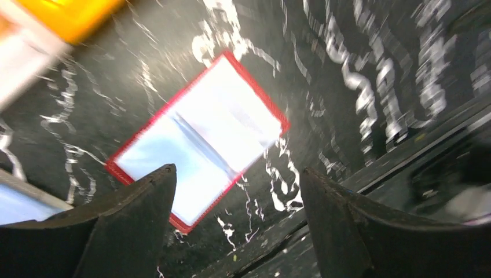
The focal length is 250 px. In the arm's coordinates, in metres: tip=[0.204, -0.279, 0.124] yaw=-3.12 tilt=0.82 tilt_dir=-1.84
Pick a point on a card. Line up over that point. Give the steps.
Card: at (212, 131)
Going straight down, the gripper lands at: (208, 150)
Error right in the image ≈ 0.003 m
Error up in the image ≈ 0.018 m
Image right, in the arm's axes = (cos(yaw), sin(yaw)) = (cos(-3.12), sin(-3.12)) = (-1.000, -0.022)
Image up, in the arm's axes = (-sin(yaw), cos(yaw)) = (0.022, -1.000)
Move = error right × image right + error up × image up = 0.003 × (-1.000, -0.022) + 0.018 × (0.022, -1.000) = (-0.003, -0.018) m
Goal = tip + move = (0.204, -0.279) + (-0.003, -0.018) = (0.201, -0.297) m
Length of the move = √((-0.003)² + (-0.018)²) = 0.018 m
Lined up before the move (within 0.02 m)? 0.018 < 0.02, so yes
